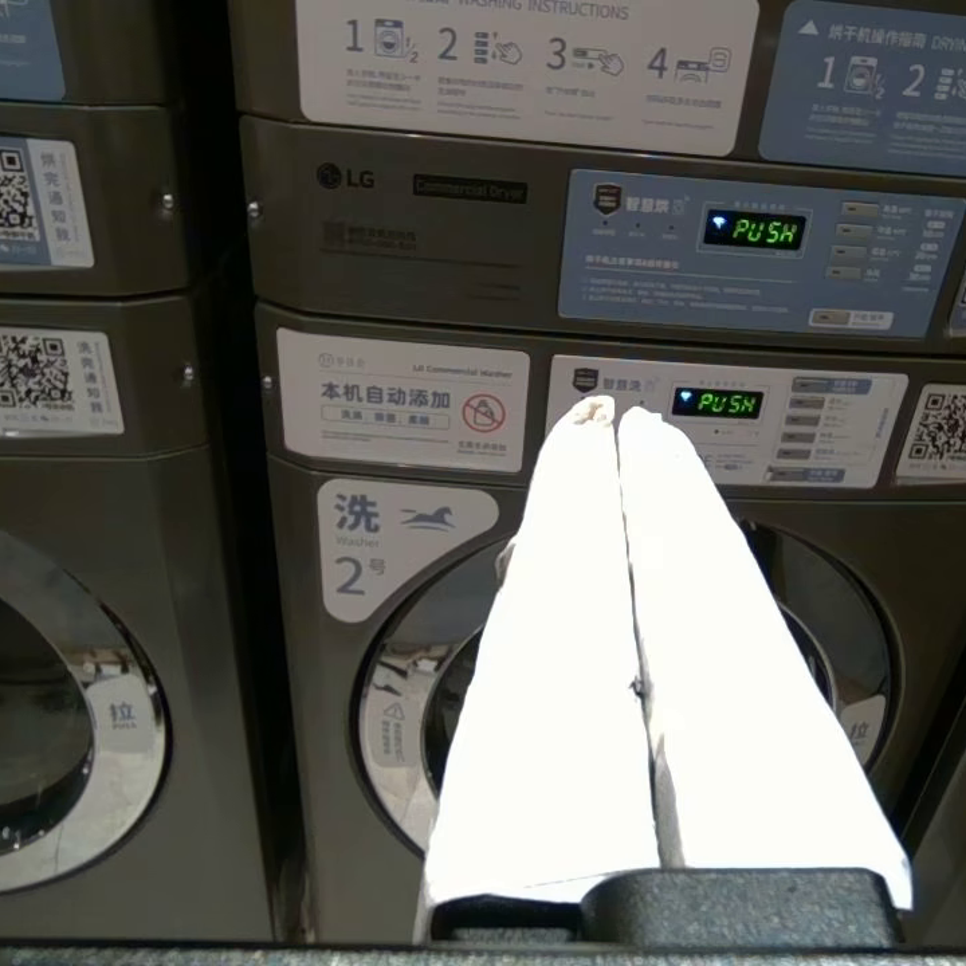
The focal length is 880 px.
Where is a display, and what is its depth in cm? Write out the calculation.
Pixel: (739, 230)
Edges: (705, 226), (804, 233)
Size in the image = √((804 - 705)² + (233 - 226)²) = 99 px
True size ≈ 6.9 cm
Distance from the camera = focal length · true size / size in the image = 880 · 6.9 / 99 = 61.3 cm
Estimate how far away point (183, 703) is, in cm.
84.3
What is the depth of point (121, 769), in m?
0.87
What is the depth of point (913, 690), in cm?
86.0
